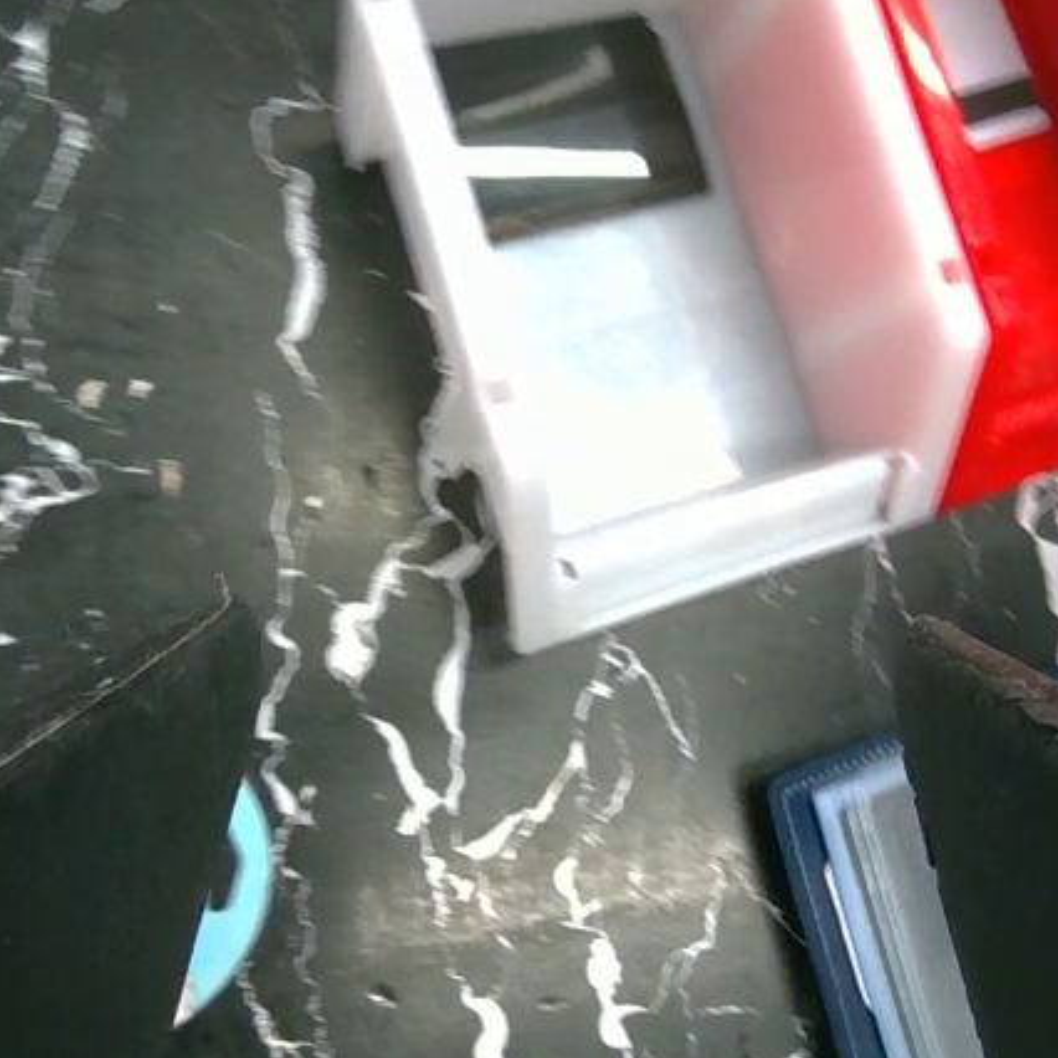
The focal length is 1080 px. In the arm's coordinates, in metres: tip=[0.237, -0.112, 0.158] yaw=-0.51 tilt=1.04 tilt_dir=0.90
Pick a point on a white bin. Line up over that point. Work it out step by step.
White bin: pixel (711, 348)
Spot straight below the gripper: (434, 644)
Offset right in the picture ≈ 0.079 m
Offset up in the picture ≈ 0.086 m
Picture right, in the arm's axes = (cos(yaw), sin(yaw)) = (cos(-0.51), sin(-0.51)) = (0.873, -0.488)
Picture up, in the arm's axes = (-sin(yaw), cos(yaw)) = (0.488, 0.873)
Move = offset right × picture right + offset up × picture up = 0.079 × (0.873, -0.488) + 0.086 × (0.488, 0.873) = (0.111, 0.037) m
New position = tip + move = (0.237, -0.112) + (0.111, 0.037) = (0.348, -0.075) m
Length of the move = √(0.111² + 0.037²) = 0.117 m
Already lined up (within 0.02 m)? 0.117 ≥ 0.02, so no
